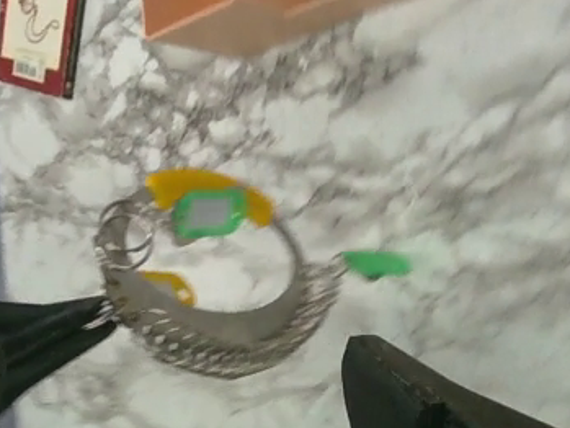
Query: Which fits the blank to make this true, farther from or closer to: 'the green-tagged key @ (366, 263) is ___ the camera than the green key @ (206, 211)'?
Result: farther from
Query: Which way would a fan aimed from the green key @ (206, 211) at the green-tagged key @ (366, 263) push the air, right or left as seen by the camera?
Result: right
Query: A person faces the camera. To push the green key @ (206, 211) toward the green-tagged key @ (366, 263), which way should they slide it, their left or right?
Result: left
